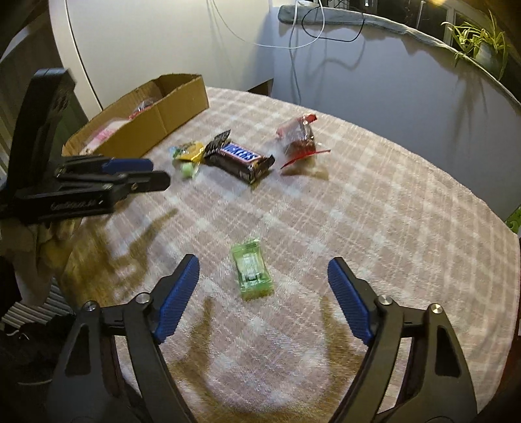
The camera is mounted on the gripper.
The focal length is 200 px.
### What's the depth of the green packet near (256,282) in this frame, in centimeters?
14.1 centimeters

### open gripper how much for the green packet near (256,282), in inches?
0.9 inches

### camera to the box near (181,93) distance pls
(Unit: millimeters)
253 millimeters

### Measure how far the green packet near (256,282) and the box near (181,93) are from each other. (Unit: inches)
11.1 inches

